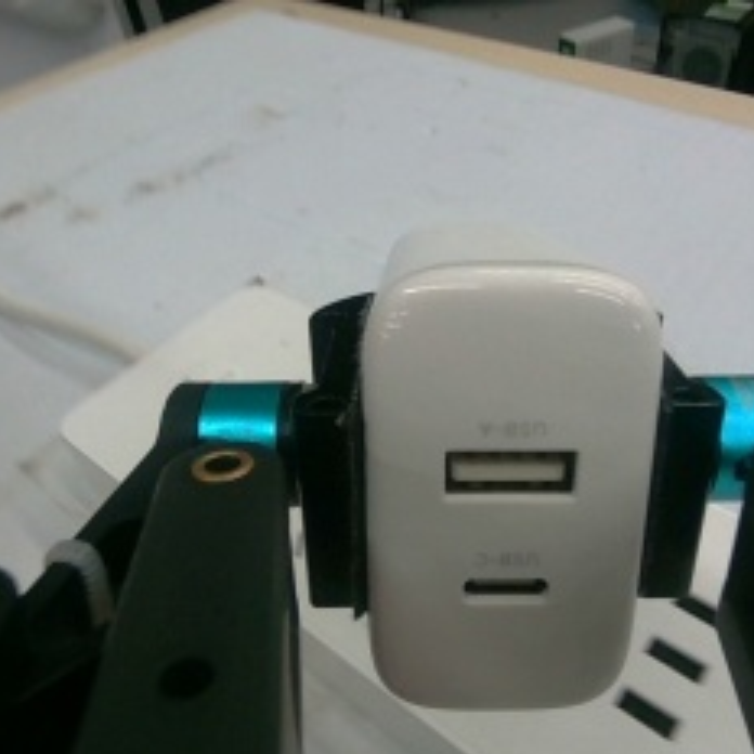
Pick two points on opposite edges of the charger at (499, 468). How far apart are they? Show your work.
True size ≈ 3.3 cm
Opposite edges: (365, 468), (651, 468)
Apparent size = 651 - 365 = 286 px
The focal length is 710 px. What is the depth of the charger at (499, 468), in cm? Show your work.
Depth = focal length · true size / apparent size = 710 · 3.3 / 286 = 8.2 cm
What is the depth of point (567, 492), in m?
0.082
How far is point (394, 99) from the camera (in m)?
0.438
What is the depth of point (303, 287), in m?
0.307
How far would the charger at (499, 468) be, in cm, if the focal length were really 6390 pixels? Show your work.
Depth = focal length · true size / apparent size = 6390 · 3.3 / 286 = 73.7 cm
